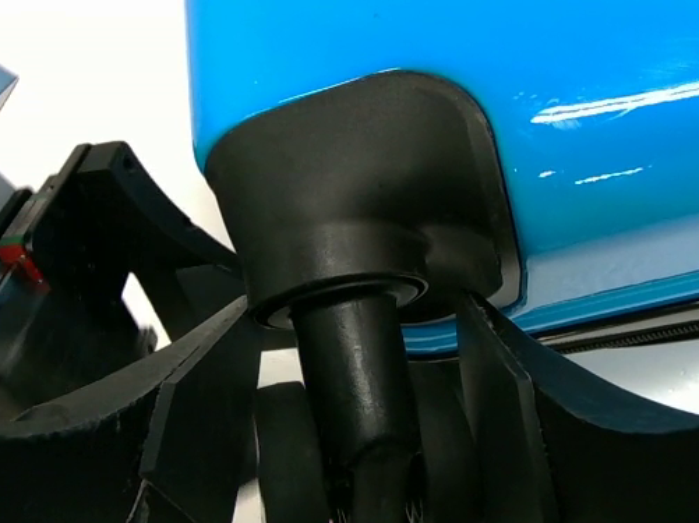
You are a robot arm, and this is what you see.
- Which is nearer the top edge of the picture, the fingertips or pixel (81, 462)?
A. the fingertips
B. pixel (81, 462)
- A
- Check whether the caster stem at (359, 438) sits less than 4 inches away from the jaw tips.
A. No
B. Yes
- B
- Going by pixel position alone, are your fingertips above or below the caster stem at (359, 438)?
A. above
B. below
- A
